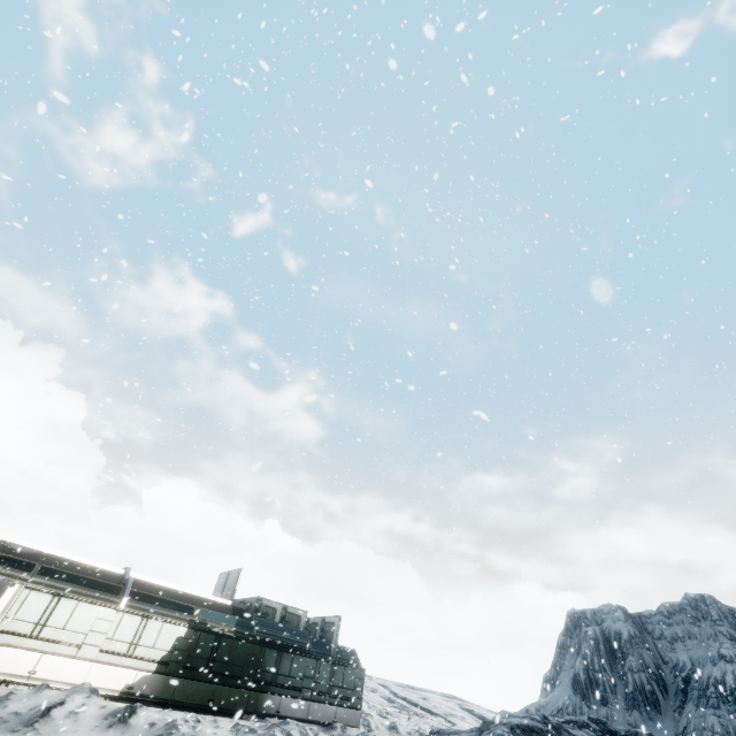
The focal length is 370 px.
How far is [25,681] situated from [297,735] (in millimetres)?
10436

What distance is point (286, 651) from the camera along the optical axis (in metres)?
19.6

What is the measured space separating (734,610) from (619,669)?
1086 cm

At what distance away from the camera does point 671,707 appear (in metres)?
23.1

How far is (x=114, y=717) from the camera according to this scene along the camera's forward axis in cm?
1171

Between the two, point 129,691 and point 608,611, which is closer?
point 129,691

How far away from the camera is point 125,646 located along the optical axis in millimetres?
15570

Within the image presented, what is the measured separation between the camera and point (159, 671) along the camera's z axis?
627 inches

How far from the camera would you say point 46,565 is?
15.9 m

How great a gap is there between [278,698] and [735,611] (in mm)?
33940

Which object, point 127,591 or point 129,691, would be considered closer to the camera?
point 129,691

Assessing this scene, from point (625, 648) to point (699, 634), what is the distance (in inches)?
218

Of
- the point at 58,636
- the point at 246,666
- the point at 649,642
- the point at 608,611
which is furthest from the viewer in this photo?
the point at 608,611

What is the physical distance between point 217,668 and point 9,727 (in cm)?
879

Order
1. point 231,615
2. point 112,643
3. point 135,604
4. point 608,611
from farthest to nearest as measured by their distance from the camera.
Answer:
1. point 608,611
2. point 231,615
3. point 135,604
4. point 112,643

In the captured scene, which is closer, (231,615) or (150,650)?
(150,650)

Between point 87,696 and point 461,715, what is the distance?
42819 millimetres

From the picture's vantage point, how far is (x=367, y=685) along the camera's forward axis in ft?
130

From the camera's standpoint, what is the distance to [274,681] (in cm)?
1862

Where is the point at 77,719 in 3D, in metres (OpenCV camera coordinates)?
(-8.85, 10.71, 11.22)

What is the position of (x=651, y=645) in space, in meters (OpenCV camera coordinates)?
(21.02, 20.59, 27.28)

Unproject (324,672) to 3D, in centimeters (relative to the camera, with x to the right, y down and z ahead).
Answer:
(-240, 1689, 2044)

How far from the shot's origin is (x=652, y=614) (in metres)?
29.6
